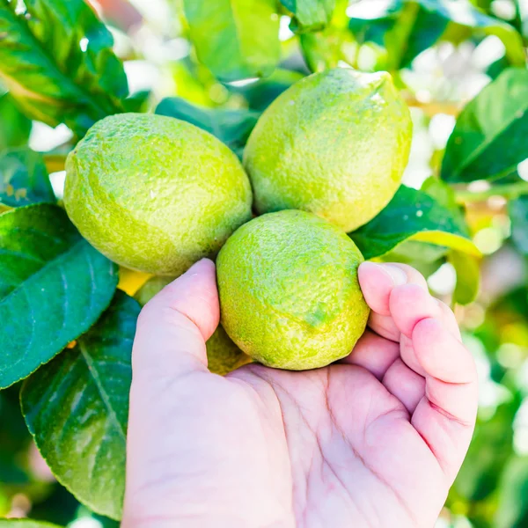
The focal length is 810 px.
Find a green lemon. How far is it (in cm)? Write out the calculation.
Position in the image: (154, 191)
Edge pixels: (66, 172), (249, 214)
Apparent size = √((249 - 66)² + (214 - 172)²) = 188 px
True size ≈ 6.7 cm
Distance from the camera = focal length · true size / apparent size = 810 · 6.7 / 188 = 28.9 cm
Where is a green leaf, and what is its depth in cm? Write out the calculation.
Position in the image: (87, 408)
Edge pixels: (78, 498), (119, 290)
Apparent size = √((119 - 78)² + (498 - 290)²) = 212 px
True size ≈ 8.2 cm
Distance from the camera = focal length · true size / apparent size = 810 · 8.2 / 212 = 31.3 cm
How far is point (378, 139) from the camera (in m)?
0.295
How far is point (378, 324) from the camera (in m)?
0.306
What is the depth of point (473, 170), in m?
0.400
